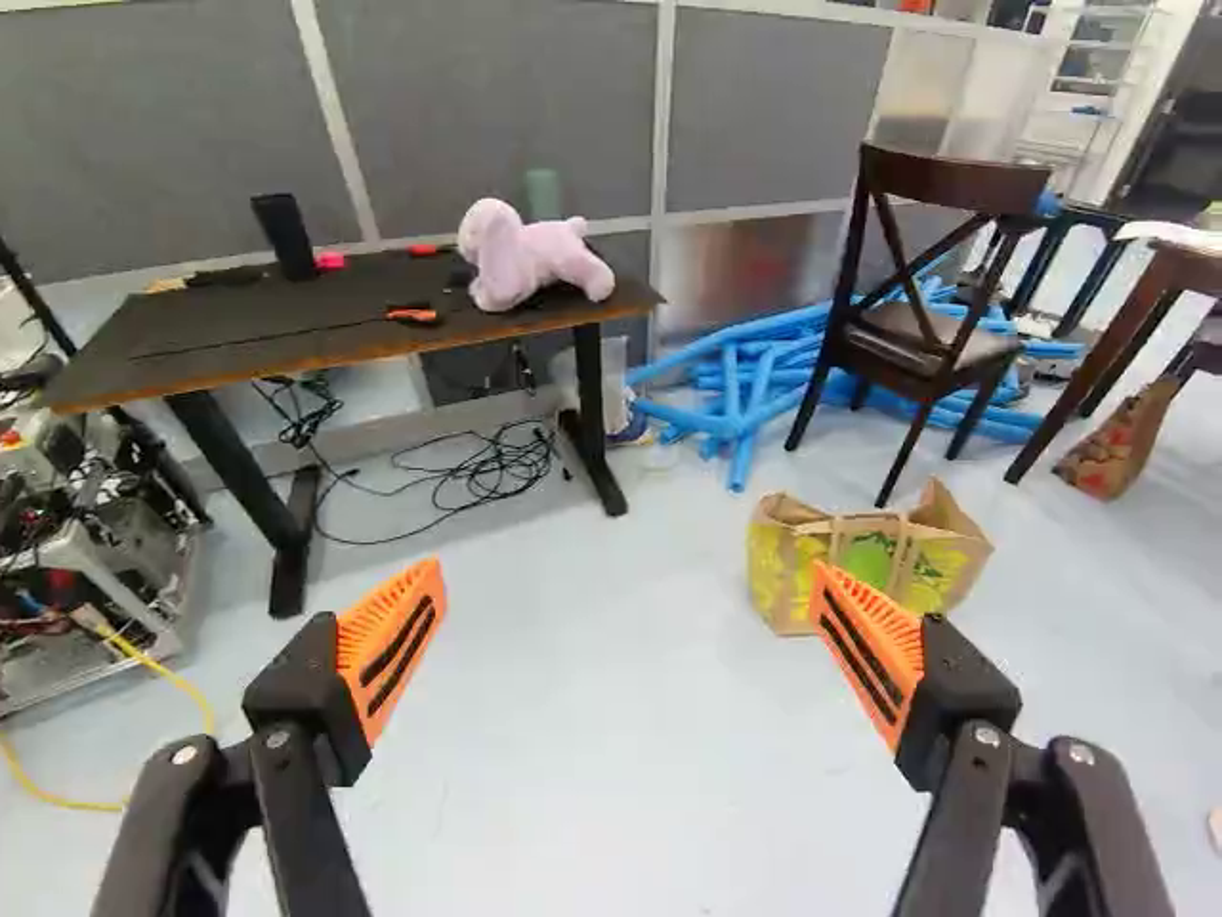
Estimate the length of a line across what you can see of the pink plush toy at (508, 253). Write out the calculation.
Physical size: about 24.4 cm
Opposite edges: (464, 258), (585, 245)
Apparent size = sqrt((585 - 464)^2 + (258 - 245)^2) = 122 px
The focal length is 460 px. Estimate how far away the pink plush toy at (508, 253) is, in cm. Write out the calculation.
Depth = focal length * physical size / apparent size = 460 * 24.4 / 122 = 92.0 cm
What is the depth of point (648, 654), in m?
1.05
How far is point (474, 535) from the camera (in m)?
1.32
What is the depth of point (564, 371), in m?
1.53
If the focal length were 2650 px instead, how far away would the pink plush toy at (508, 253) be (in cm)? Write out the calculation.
Depth = focal length * physical size / apparent size = 2650 * 24.4 / 122 = 530.0 cm
